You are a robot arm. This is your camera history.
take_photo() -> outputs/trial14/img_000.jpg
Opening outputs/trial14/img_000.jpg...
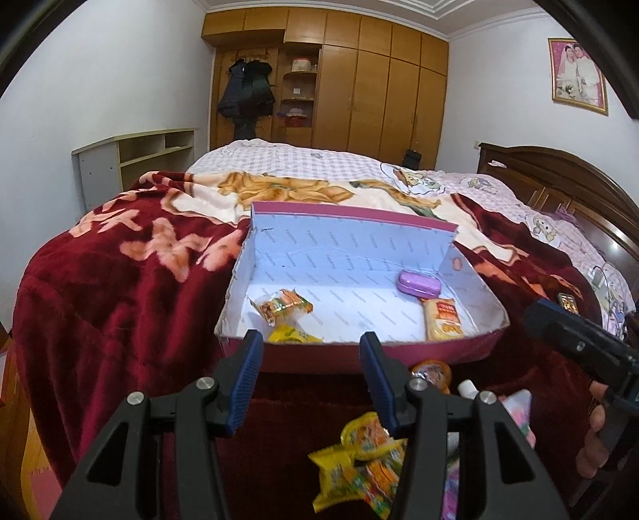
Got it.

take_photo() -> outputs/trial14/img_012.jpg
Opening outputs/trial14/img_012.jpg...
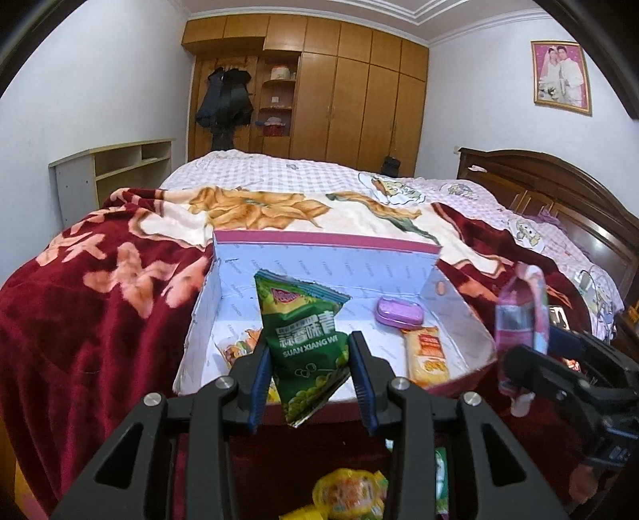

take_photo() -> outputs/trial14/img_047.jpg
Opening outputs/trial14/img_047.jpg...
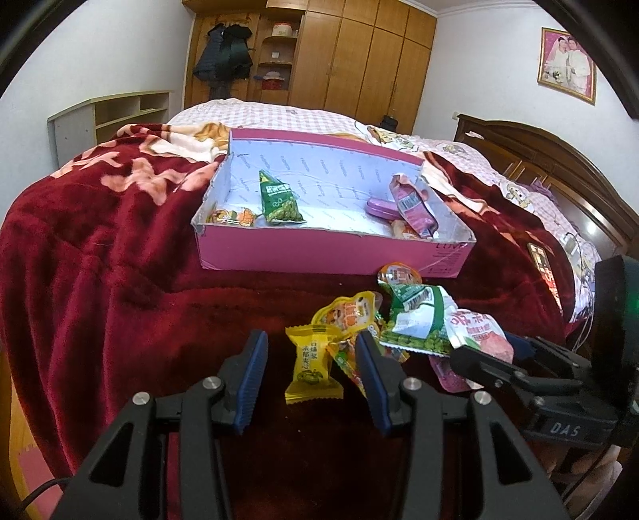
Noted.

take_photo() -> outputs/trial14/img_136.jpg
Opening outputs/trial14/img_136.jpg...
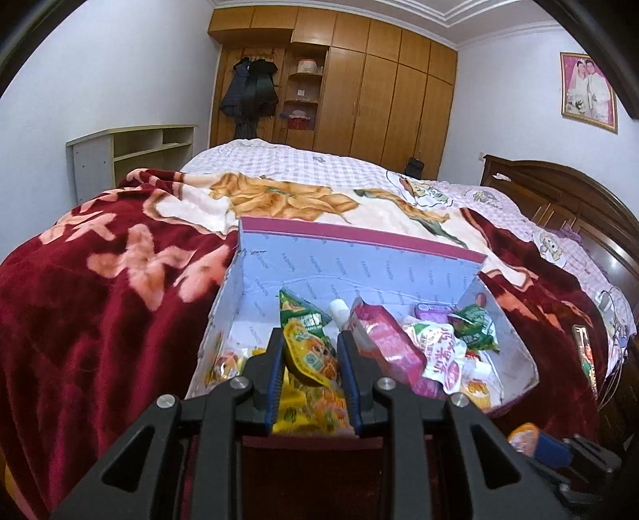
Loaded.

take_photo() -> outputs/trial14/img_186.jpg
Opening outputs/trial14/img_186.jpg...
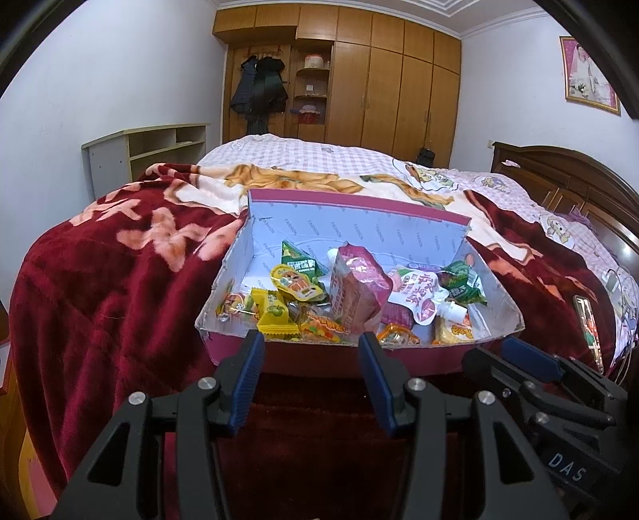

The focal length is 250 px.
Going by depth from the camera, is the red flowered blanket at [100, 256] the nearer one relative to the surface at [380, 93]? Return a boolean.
true
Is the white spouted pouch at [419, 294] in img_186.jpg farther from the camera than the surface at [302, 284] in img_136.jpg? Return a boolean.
false
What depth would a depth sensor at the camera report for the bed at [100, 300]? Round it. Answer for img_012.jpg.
22 centimeters
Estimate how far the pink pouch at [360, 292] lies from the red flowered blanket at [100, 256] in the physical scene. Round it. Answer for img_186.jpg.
30 centimeters
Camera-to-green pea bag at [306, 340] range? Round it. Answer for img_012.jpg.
10 centimeters
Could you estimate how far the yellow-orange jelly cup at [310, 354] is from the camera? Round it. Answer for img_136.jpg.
11 centimeters
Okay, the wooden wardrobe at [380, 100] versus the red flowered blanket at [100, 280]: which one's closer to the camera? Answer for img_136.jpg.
the red flowered blanket
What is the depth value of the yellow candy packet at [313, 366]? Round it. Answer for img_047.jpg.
13 centimeters
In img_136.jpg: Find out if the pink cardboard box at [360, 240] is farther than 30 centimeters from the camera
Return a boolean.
false
